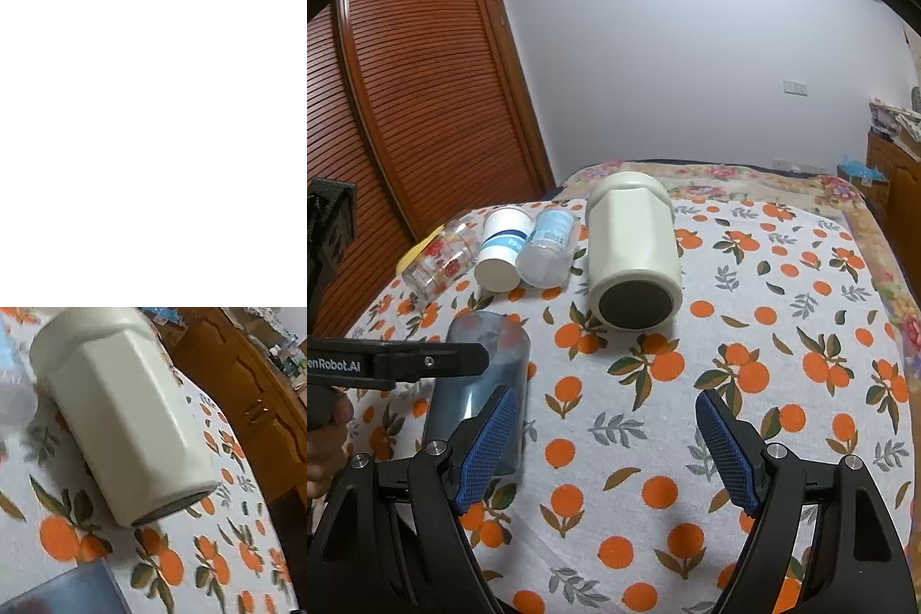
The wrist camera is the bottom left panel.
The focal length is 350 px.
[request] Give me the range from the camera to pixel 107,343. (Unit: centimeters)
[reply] Depth: 20.4 centimeters.
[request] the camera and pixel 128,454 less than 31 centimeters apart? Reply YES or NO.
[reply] YES.
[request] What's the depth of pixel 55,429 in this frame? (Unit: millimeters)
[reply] About 239 millimeters from the camera.
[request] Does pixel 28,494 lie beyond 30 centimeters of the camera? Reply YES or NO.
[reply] NO.
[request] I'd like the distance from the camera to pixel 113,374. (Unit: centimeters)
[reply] Roughly 19.8 centimeters from the viewpoint.
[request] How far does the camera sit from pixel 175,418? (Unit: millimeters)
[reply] 199 millimeters, roughly.
